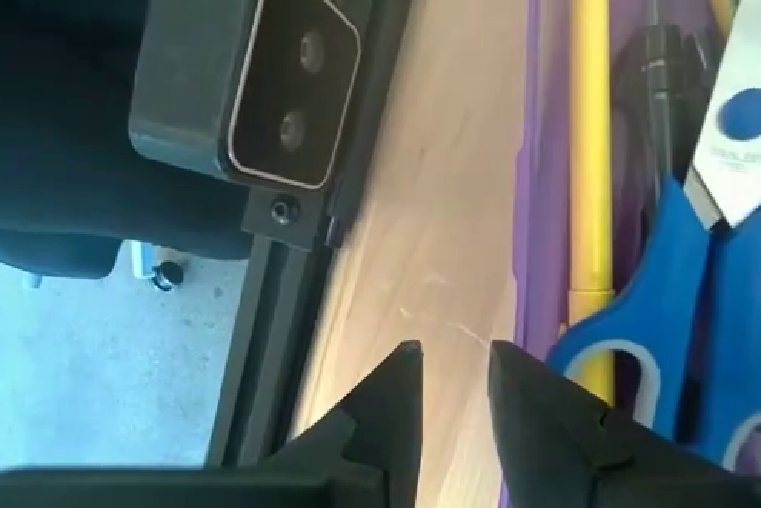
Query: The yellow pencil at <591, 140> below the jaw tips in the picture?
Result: no
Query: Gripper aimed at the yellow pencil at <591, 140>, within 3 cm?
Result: no
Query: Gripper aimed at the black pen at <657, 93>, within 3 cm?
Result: no
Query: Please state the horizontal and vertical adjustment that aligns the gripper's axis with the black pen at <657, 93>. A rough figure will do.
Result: right by 4 cm / up by 6 cm
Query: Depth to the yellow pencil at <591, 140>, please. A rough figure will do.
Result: 11 cm
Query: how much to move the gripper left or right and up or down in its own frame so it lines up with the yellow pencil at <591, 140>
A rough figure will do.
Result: right by 3 cm / up by 5 cm
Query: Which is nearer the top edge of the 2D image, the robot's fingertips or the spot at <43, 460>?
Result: the robot's fingertips
